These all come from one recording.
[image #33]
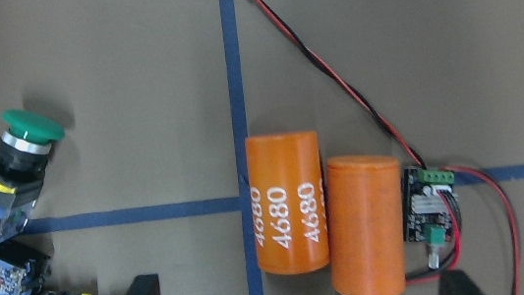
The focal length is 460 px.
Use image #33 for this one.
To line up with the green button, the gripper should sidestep left.
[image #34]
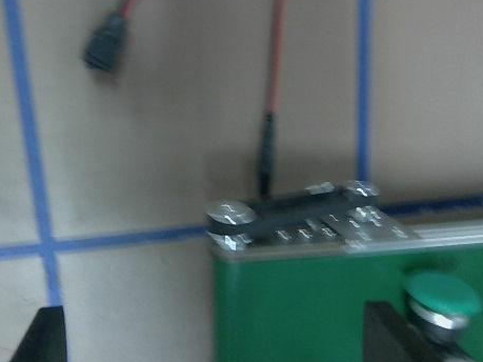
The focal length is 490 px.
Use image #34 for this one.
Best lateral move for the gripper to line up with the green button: right.
